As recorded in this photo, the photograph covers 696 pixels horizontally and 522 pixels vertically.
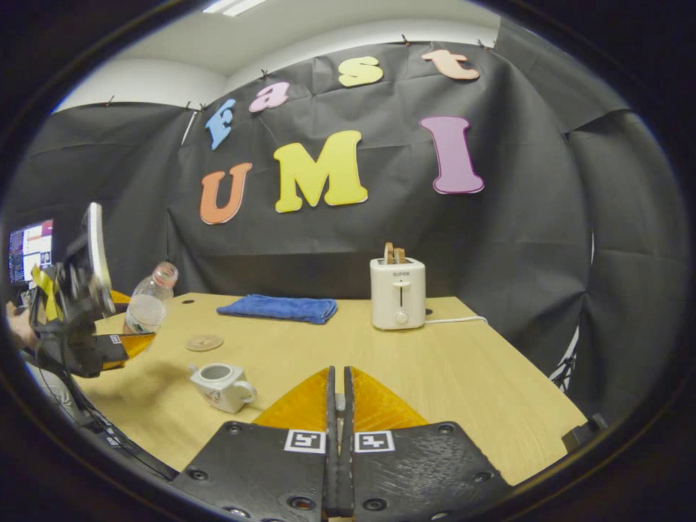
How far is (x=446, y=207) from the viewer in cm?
61.0

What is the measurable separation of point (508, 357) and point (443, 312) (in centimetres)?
28.8

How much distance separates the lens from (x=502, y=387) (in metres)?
0.22

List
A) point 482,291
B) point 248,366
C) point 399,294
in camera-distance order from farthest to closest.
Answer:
point 482,291, point 399,294, point 248,366

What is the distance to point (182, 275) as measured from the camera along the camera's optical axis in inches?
38.18

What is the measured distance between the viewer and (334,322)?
570 mm

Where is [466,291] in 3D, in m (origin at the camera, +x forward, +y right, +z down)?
(0.655, 0.376, 0.108)

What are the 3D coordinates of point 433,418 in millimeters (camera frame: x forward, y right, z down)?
(191, 101, 204)

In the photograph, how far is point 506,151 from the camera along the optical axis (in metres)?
0.50

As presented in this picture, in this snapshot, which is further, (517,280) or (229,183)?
(229,183)

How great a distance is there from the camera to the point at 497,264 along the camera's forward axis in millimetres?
580

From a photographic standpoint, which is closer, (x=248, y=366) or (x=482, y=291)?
(x=248, y=366)

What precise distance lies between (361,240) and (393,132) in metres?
0.43

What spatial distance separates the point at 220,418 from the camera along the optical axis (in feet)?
0.61

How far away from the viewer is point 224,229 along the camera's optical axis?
0.89 meters

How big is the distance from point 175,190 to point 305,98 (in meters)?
0.86

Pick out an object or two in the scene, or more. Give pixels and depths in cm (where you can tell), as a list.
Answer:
- round coaster (204, 342): 41.0 cm
- monitor (30, 251)
- white toaster (396, 291): 48.0 cm
- wooden table (457, 377): 27.3 cm
- folded blue towel (278, 307): 63.0 cm

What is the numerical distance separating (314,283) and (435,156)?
0.62 metres
